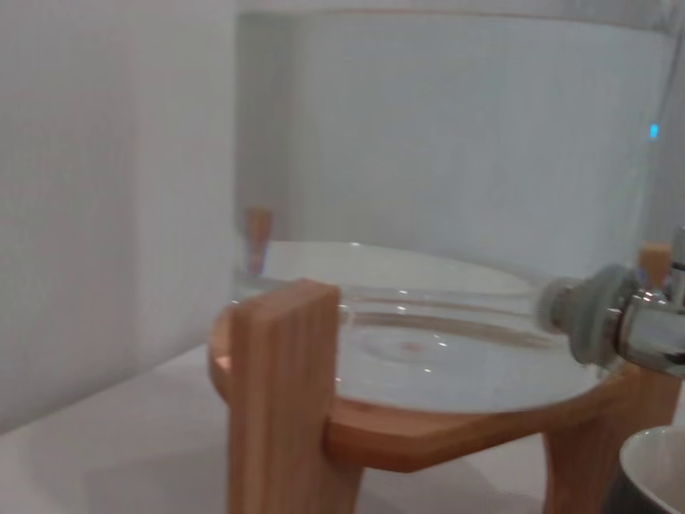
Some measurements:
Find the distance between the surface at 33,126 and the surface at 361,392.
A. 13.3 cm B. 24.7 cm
B.
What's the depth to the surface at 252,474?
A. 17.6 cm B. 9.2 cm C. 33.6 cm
A.
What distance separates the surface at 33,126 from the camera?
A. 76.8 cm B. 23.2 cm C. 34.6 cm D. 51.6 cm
C.
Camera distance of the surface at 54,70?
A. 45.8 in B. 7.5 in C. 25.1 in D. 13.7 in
D.
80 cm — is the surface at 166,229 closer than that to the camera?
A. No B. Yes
B.
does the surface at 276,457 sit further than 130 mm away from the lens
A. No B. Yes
B.
